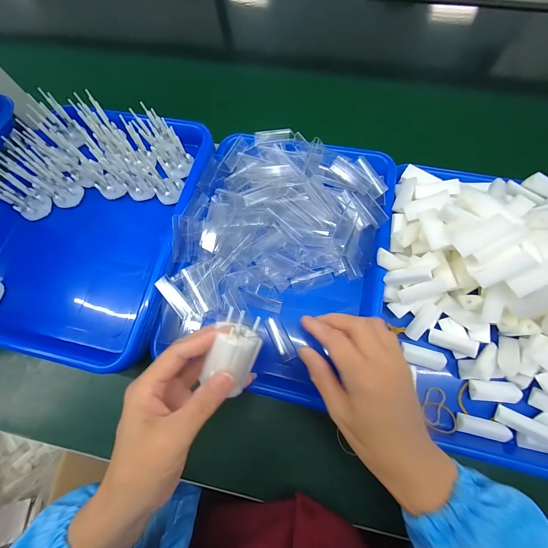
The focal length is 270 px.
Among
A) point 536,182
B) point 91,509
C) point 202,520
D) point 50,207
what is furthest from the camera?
point 50,207

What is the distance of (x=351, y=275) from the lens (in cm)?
33.7

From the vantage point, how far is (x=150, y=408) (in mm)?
205

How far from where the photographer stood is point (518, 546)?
0.579ft

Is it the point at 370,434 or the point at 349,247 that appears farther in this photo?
the point at 349,247

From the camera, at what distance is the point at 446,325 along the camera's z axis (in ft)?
1.024

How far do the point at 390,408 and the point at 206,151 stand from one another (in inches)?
14.17

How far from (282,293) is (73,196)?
0.308m

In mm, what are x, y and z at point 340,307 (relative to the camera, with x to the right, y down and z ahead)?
(82, 41, 335)

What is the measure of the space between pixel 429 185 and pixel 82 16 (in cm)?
207.9

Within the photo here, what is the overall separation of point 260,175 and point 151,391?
262 millimetres

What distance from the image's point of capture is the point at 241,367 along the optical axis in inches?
9.12

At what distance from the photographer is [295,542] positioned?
213 millimetres

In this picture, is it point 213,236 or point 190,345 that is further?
point 213,236

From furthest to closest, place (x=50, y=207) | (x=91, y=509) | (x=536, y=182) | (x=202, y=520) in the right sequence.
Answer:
(x=50, y=207) > (x=536, y=182) > (x=202, y=520) > (x=91, y=509)

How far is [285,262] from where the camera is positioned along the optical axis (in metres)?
0.337

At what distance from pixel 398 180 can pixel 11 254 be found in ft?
1.709

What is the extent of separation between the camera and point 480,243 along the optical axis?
25.4 cm

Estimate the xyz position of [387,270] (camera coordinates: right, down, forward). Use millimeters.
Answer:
(132, -4, 316)

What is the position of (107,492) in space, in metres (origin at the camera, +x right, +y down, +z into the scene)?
(-0.116, 0.153, 0.189)

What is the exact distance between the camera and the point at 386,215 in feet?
1.088

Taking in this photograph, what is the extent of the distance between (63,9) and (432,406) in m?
2.223

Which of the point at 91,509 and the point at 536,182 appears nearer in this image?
the point at 91,509
